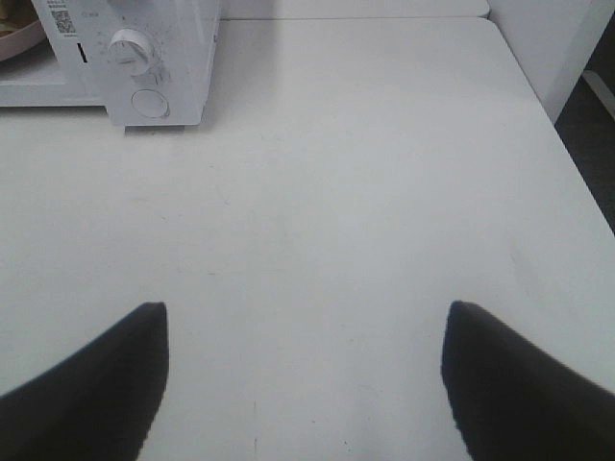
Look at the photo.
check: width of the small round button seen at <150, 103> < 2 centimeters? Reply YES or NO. NO
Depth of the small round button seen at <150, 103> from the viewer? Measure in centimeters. 48.8
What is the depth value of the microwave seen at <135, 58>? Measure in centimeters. 42.9
